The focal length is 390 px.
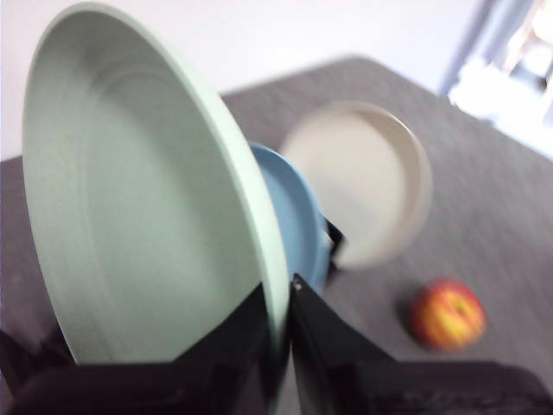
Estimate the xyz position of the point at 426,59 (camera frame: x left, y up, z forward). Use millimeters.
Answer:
(-457, 475, 1256)

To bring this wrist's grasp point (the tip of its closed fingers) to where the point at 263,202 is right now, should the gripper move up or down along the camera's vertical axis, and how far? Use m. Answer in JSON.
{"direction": "up", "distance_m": 0.028}

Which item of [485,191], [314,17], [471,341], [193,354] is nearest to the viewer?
[193,354]

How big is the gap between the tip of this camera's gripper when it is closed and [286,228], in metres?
0.262

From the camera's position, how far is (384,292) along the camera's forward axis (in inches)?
19.87

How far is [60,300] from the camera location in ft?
0.739

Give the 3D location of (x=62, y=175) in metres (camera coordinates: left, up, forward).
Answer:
(0.121, 0.018, 0.217)

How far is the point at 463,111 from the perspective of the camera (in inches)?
34.82

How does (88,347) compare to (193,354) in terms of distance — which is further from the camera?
(88,347)

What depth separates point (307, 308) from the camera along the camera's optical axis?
0.104 meters

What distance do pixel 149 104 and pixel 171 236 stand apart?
0.194 ft

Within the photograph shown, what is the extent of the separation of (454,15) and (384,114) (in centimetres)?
93.9

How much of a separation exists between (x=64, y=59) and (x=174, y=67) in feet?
0.334

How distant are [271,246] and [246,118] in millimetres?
657

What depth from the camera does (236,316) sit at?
0.099m

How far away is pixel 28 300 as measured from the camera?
441 millimetres

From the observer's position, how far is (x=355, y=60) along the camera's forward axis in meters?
0.980

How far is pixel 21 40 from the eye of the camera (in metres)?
0.500

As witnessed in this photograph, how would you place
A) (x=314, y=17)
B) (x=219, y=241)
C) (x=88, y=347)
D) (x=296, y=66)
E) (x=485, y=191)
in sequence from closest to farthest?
(x=219, y=241) → (x=88, y=347) → (x=485, y=191) → (x=314, y=17) → (x=296, y=66)

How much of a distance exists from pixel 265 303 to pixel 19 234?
0.514 meters

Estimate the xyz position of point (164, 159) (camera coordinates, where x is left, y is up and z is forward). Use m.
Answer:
(0.052, 0.021, 0.173)

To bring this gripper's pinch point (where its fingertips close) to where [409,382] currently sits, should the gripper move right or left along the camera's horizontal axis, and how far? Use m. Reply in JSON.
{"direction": "right", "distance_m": 0.017}

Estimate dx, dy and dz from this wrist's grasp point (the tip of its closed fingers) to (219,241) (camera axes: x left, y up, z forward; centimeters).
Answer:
(2.5, 1.3, 2.6)

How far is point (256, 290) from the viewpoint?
11.6 centimetres

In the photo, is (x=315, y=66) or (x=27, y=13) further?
(x=315, y=66)

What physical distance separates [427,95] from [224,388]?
97.1cm

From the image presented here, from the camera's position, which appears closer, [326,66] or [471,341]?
[471,341]
